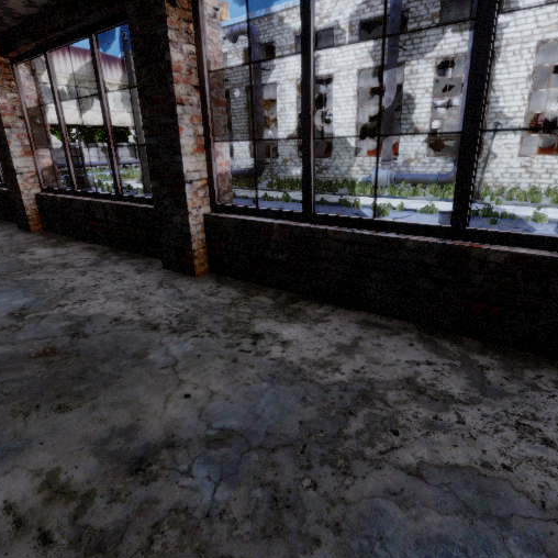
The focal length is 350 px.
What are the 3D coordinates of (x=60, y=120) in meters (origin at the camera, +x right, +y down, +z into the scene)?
(-3.37, -2.46, 5.37)

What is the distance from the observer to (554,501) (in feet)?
4.77

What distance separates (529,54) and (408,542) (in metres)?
21.9

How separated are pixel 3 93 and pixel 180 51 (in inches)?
177

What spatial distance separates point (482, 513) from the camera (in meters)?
1.42

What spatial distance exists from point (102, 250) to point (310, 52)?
158 inches

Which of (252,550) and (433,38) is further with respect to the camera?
(433,38)

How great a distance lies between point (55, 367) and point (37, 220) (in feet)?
17.6

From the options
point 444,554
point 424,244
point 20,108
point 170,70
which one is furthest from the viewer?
point 20,108

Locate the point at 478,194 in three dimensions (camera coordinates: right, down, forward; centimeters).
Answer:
(884, -376, 1527)

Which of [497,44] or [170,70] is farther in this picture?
[497,44]

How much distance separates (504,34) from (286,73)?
507 inches

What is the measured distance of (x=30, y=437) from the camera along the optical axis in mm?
1883

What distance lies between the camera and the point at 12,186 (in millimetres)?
6429

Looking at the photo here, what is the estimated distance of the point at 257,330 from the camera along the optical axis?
285 centimetres

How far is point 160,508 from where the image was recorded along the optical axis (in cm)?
150

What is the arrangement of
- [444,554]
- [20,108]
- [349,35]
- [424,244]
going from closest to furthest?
[444,554], [424,244], [20,108], [349,35]

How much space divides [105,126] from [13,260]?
2.24 meters

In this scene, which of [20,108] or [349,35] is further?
[349,35]

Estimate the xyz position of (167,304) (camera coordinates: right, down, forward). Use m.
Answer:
(-1.05, 0.23, 3.37)

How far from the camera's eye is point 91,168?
154ft

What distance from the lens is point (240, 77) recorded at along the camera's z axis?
25.7 meters

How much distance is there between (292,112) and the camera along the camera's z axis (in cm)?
2408
